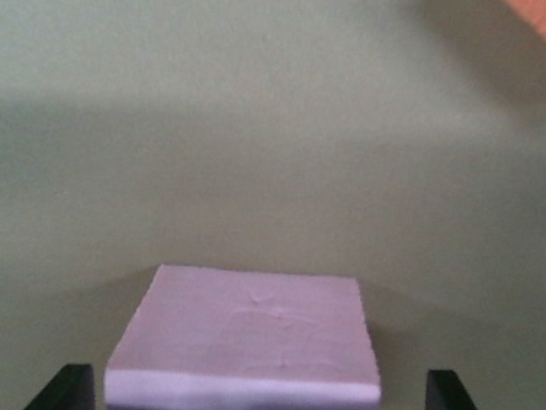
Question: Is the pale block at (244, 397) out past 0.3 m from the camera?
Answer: no

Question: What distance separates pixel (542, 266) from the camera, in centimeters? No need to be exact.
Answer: About 18 cm.

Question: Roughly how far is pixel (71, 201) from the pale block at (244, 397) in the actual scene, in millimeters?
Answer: My estimate is 85 mm.

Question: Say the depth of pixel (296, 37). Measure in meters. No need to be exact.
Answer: The depth is 0.16 m.

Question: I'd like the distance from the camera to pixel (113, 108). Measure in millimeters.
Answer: Around 165 mm.

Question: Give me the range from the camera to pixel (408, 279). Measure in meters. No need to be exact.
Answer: 0.18 m, roughly.

